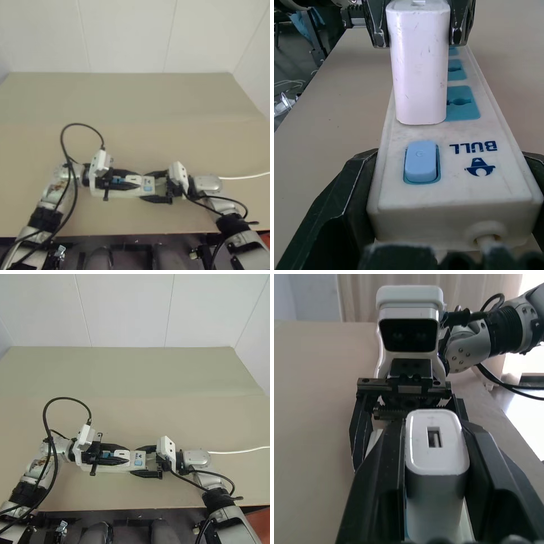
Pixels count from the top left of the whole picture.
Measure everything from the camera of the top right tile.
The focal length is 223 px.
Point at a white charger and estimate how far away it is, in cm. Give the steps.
Position in the image: (417, 67)
Edges: (391, 62), (448, 62)
Size in the image = 448 - 391 = 57 px
True size ≈ 2.2 cm
Distance from the camera = focal length × true size / size in the image = 223 × 2.2 / 57 = 8.6 cm
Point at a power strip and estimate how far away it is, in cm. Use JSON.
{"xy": [477, 186], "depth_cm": 7.1}
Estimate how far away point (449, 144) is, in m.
0.09
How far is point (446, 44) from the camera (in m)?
0.08
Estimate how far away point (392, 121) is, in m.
0.10
